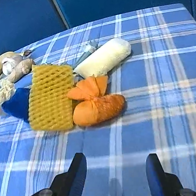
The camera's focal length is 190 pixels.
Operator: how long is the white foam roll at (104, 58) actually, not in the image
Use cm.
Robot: 8.5
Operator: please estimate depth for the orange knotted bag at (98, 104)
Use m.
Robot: 0.205
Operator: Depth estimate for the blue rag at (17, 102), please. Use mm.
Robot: 220
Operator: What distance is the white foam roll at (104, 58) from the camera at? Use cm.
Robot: 25.6
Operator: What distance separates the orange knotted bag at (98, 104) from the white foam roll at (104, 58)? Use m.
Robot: 0.084
